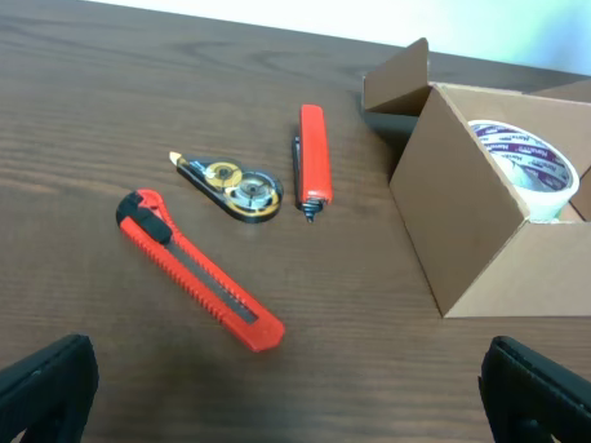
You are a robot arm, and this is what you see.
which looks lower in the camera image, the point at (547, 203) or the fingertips the fingertips
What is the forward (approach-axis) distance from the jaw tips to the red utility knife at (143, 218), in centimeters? roughly 17.6 centimeters
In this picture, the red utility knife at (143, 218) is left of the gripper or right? left
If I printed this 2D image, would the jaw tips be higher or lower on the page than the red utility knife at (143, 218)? lower
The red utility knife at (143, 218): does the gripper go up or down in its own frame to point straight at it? down
